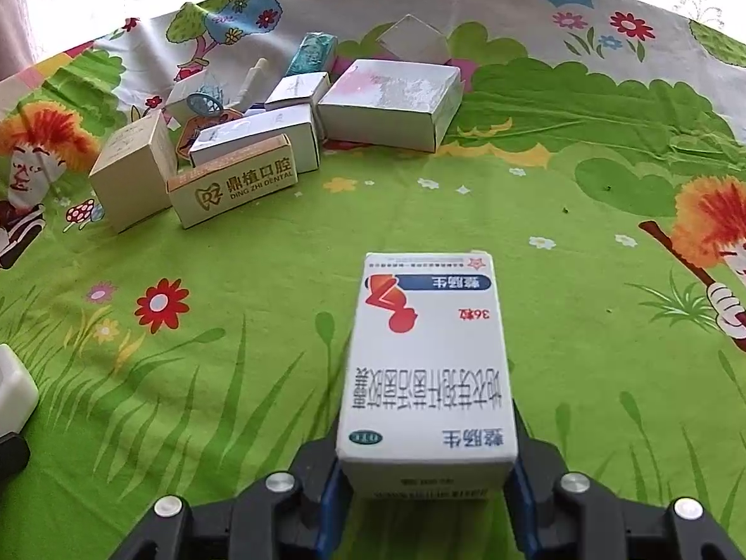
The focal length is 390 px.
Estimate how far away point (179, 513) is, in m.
0.062
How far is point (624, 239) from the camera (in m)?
0.191
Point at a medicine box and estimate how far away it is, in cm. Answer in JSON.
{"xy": [428, 358], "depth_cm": 9.7}
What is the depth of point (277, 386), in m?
0.135
